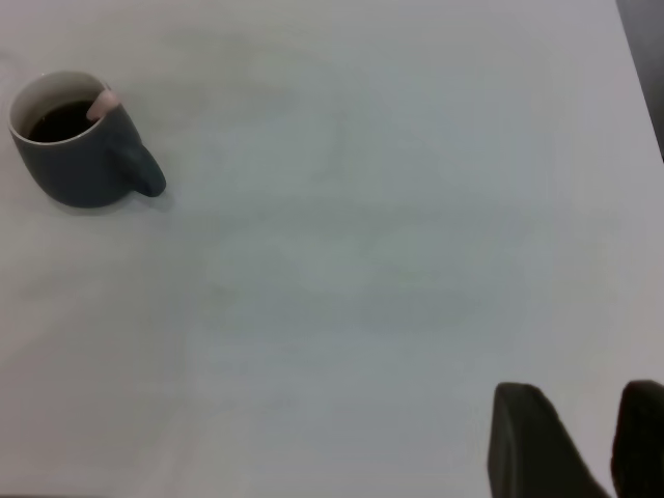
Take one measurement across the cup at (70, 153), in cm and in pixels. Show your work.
True span ≈ 9.5 cm
Edge pixels: (32, 176), (130, 118)
Span in pixels = √((130 − 32)² + (176 − 118)²) = 114 px
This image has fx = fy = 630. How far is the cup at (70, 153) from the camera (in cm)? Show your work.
Distance from the camera = focal length × true span / span in pixels = 630 × 9.5 / 114 = 52.5 cm
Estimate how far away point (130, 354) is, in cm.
50.0
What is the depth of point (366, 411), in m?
0.482
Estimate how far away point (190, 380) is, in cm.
49.1
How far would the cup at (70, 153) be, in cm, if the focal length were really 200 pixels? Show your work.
Distance from the camera = focal length × true span / span in pixels = 200 × 9.5 / 114 = 16.7 cm
